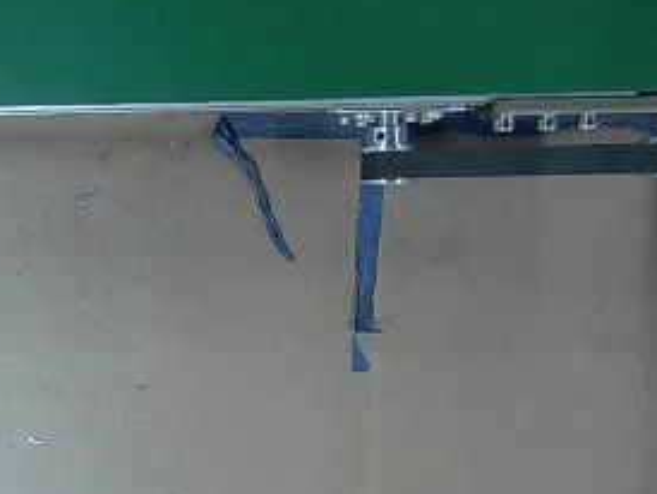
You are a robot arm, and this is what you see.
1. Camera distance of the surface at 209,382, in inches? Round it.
19in
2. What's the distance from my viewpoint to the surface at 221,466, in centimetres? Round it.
47cm
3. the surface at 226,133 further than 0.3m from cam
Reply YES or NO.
YES
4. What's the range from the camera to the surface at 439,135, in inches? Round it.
17in
